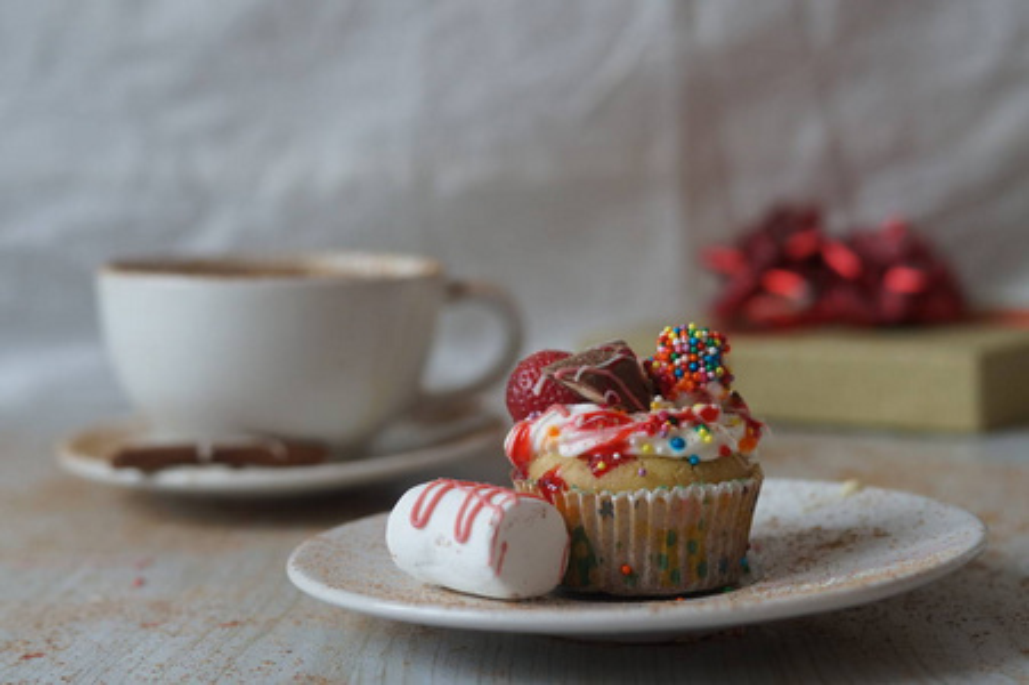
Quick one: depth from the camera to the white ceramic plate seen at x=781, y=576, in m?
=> 0.63
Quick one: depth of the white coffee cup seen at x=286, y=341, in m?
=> 0.80
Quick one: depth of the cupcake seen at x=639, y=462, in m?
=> 0.62
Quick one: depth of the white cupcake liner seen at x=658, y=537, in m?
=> 0.62
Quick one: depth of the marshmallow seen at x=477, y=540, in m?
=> 0.59
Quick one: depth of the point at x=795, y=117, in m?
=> 1.14
